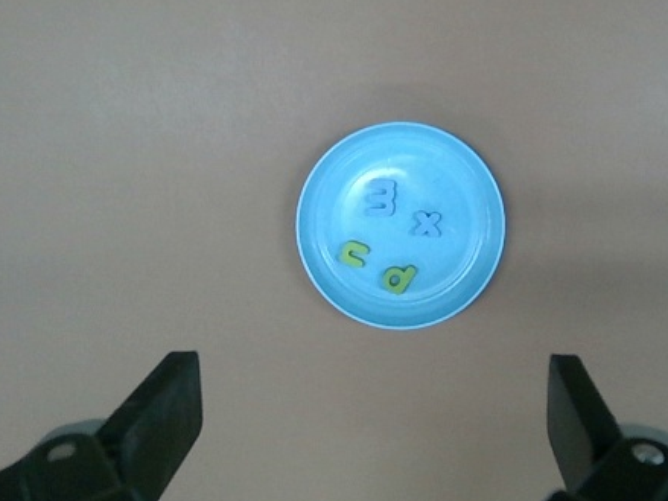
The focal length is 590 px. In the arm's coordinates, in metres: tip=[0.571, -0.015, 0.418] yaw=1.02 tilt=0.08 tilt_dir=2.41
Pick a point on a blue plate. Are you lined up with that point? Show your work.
Blue plate: at (400, 210)
Where the gripper would land: (395, 224)
Offset right in the picture ≈ 0.005 m
Offset up in the picture ≈ 0.013 m
Picture right, in the arm's axes = (cos(yaw), sin(yaw)) = (cos(1.02), sin(1.02)) = (0.523, 0.852)
Picture up, in the arm's axes = (-sin(yaw), cos(yaw)) = (-0.852, 0.523)
Move = offset right × picture right + offset up × picture up = 0.005 × (0.523, 0.852) + 0.013 × (-0.852, 0.523) = (-0.008, 0.011) m
Goal = tip + move = (0.571, -0.015) + (-0.008, 0.011) = (0.563, -0.004) m
Length of the move = √((-0.008)² + 0.011²) = 0.014 m
Lined up (within 0.02 m)? 0.014 < 0.02, so yes
